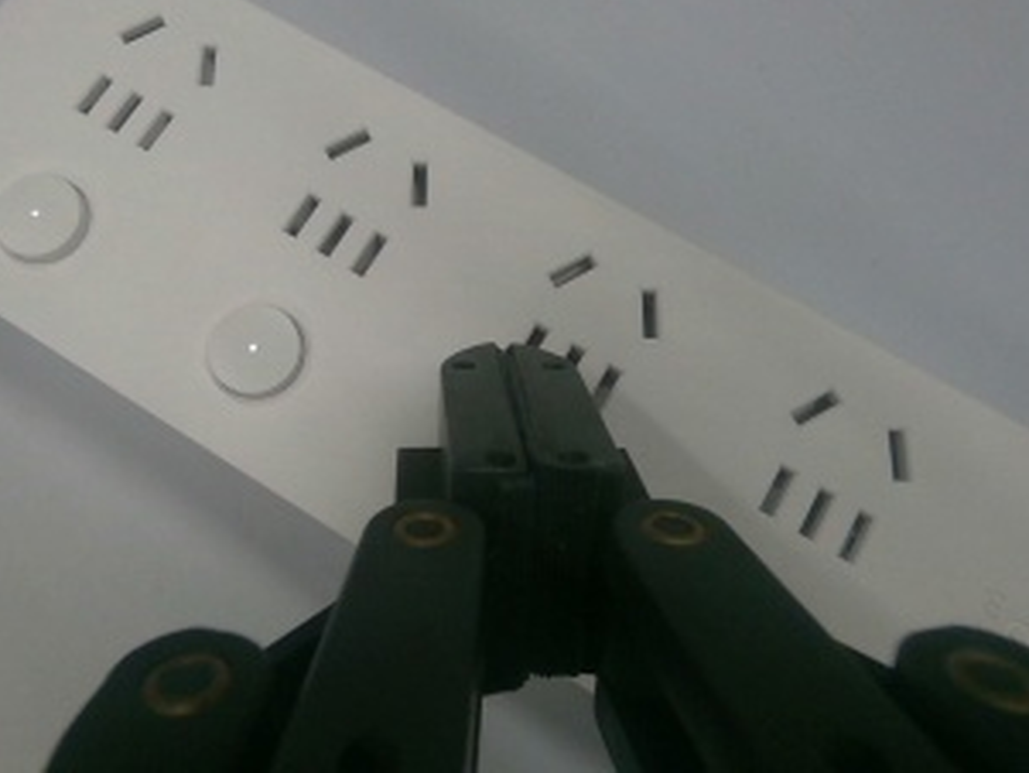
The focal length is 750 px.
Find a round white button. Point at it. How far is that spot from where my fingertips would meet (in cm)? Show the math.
Where the fingertips would meet: at (478, 405), depth ~ 11.2 cm
Round white button: at (258, 340), depth ~ 11.2 cm
Ahead = object depth - fingertip depth = 11.2 - 11.2 = 0.0 cm
Right of the fingertips ~ -3.3 cm
Down from the fingertips ~ -1.0 cm
Distance = sqrt(ahead**2 + right**2 + down**2) = sqrt(0.0**2 + (-3.3)**2 + (-1.0)**2) = 3.4 cm
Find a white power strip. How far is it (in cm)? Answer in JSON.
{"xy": [227, 217], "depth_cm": 11.7}
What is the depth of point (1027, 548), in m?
0.10
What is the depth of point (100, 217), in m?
0.12
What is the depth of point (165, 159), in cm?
12.0
